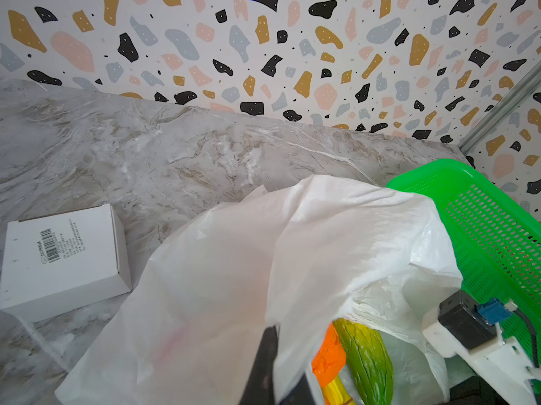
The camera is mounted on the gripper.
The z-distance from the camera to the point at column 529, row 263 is 0.37m.
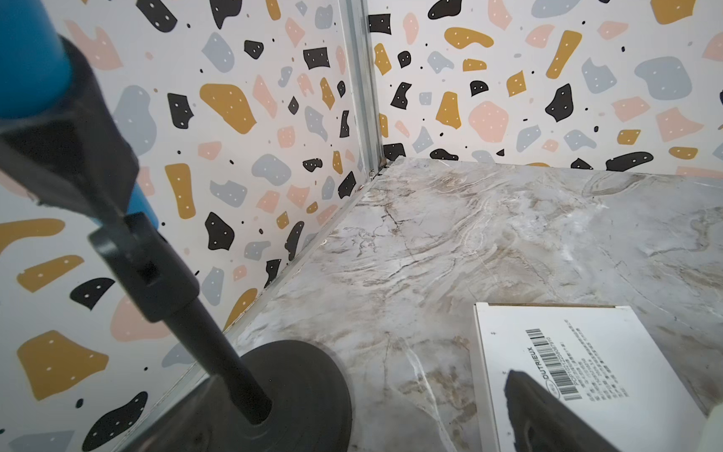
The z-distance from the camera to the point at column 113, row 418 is 0.25m.
